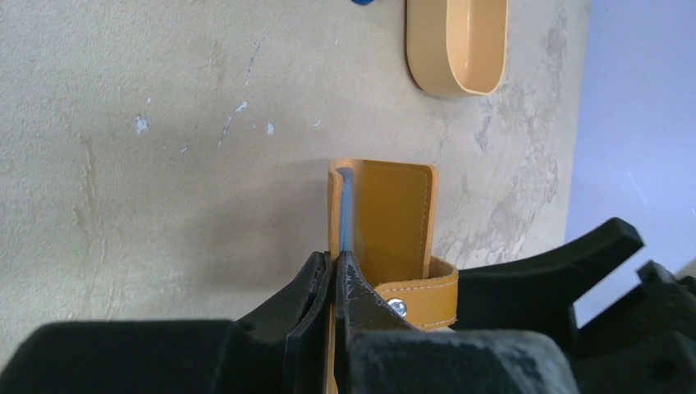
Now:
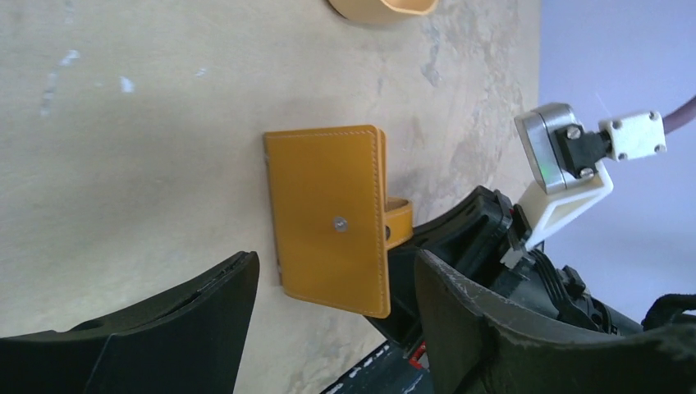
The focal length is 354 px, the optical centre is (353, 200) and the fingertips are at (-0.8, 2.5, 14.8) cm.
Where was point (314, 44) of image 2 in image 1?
[397, 109]
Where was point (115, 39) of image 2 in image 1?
[270, 96]
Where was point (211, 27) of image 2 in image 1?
[330, 91]
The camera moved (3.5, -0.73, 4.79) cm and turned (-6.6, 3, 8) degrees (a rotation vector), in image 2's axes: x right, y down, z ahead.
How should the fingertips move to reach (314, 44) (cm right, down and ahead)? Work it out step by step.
Match in image 1: (397, 109)
Lens distortion: small
With the camera's turn undone = (397, 109) rotated by (6.6, -3, -8) degrees = (363, 60)
Shift in x = 363 − 314 = 49 px
Pixels from centre = 363 − 353 = 10 px
Depth = (focal length × move right − pixels from centre × move ahead) / shift = (354 × 3.5 − 10 × 4.79) / 49 = (1239 − 47.9) / 49 = 1191.1 / 49 = 24.3 cm
Right of the camera = (x − centre x) × depth / focal length = (314 − 353) × 24.3 / 354 = -2.7 cm
Down from the camera = (y − centre y) × depth / focal length = (44 − 200) × 24.3 / 354 = -10.7 cm
Offset = (right, down, depth) − fingertips = (-2.7, -10.7, 24.3) − (-0.8, 2.5, 14.8) = (-1.9, -13.2, 9.5) cm
Would the fingertips close on that exact spot? no
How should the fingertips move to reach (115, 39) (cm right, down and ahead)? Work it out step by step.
Match in image 1: (270, 96)
Lens distortion: small
With the camera's turn undone = (270, 96) rotated by (6.6, -3, -8) degrees = (229, 63)
Shift in x = 229 − 115 = 114 px
Pixels from centre = 229 − 353 = -124 px
Depth = (focal length × move right − pixels from centre × move ahead) / shift = (354 × 3.5 − (-124) × 4.79) / 114 = (1239 − (-593.96)) / 114 = 1832.96 / 114 = 16.1 cm
Right of the camera ≈ -11.0 cm
Down from the camera ≈ -7.4 cm
Offset = (right, down, depth) − fingertips = (-11.0, -7.4, 16.1) − (-0.8, 2.5, 14.8) = (-10.2, -9.9, 1.3) cm
Would the fingertips close on that exact spot? no
